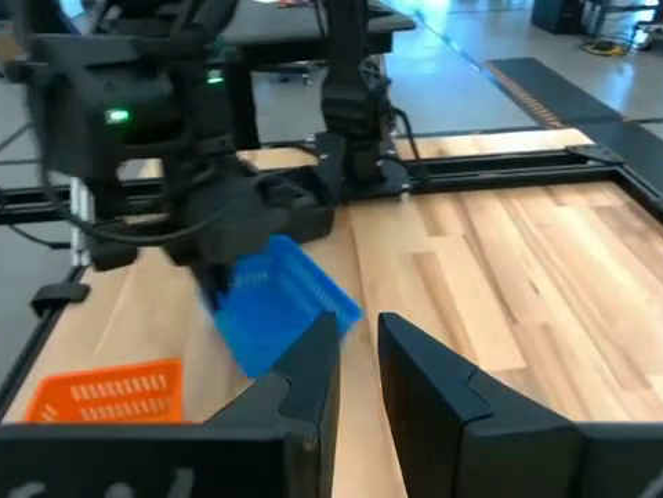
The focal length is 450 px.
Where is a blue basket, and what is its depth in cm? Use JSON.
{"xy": [283, 291], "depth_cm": 47.5}
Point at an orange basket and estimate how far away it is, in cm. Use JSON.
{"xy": [129, 393], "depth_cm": 36.8}
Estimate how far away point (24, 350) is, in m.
0.448
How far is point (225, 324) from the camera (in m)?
0.402
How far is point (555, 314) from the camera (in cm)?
45.5
